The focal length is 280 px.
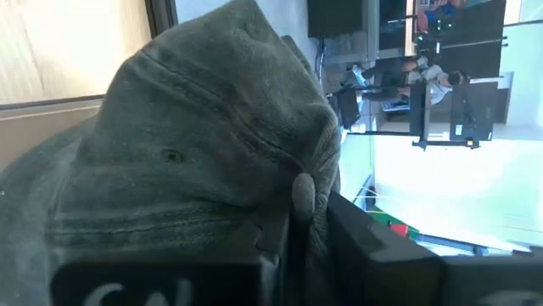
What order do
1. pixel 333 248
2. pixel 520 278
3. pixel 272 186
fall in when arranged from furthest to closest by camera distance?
pixel 272 186
pixel 333 248
pixel 520 278

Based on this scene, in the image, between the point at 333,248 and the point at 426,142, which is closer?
the point at 333,248

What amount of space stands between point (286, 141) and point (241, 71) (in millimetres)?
32

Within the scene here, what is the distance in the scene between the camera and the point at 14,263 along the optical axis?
0.415 feet

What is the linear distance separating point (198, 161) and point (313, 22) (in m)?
2.757

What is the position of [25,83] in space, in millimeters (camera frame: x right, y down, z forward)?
(-169, -48, 186)

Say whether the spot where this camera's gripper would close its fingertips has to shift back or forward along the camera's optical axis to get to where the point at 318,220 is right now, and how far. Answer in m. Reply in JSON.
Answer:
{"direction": "back", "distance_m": 0.024}

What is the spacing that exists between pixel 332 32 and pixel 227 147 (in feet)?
8.927

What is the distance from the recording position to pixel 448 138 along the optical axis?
2.699 meters

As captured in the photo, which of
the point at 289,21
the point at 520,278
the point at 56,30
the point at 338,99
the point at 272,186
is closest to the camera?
the point at 520,278

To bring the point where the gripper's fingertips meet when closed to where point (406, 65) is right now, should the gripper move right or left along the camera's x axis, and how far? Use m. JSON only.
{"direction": "right", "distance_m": 1.352}

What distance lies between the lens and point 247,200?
0.105 m

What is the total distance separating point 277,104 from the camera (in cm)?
10.4

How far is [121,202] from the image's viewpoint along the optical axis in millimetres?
110

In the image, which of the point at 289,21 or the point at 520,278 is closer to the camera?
the point at 520,278

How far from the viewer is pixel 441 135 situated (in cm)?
274.4

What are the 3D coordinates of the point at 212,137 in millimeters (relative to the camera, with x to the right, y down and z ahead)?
(-23, -6, 107)

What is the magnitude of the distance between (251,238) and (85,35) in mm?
236

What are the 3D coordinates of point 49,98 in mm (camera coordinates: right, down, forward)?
(-162, -40, 198)

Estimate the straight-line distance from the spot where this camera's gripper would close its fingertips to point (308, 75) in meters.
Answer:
0.051

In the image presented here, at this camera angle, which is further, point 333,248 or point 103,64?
point 103,64

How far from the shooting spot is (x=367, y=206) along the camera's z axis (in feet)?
14.289

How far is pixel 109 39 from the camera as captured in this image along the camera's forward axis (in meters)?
0.230

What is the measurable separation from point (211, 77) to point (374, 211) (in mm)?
4656

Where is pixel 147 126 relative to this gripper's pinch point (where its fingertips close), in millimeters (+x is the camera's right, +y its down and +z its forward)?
(-61, -30, 1)

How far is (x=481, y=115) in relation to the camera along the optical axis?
2.479m

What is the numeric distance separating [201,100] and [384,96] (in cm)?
316.5
